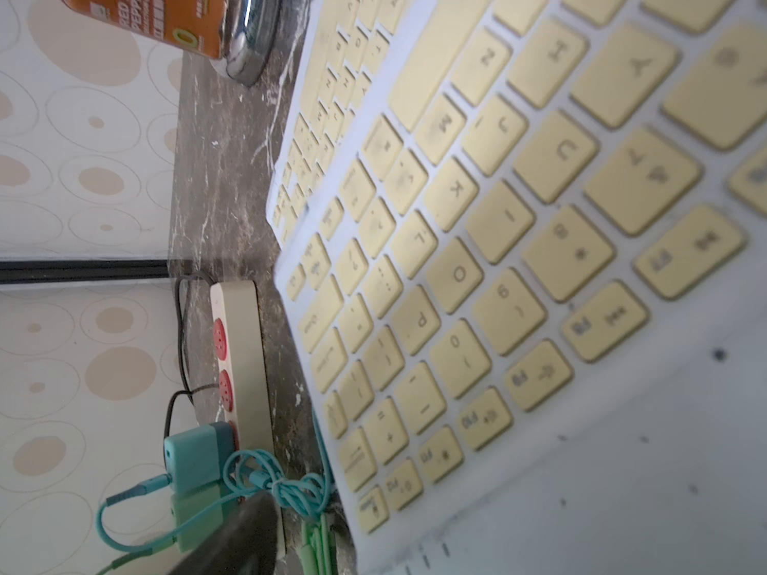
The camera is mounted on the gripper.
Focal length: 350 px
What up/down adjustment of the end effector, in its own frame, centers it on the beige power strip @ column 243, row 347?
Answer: down by 82 mm
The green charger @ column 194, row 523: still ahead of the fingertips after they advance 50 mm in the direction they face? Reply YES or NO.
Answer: YES
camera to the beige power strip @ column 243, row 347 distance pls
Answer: 311 mm
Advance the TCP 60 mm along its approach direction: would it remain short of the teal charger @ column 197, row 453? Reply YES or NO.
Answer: YES
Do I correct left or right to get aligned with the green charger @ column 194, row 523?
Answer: left
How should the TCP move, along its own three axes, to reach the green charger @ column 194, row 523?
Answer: left by 187 mm / down by 182 mm / forward by 111 mm
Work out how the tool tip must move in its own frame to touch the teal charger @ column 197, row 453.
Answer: left by 188 mm / down by 139 mm / forward by 138 mm
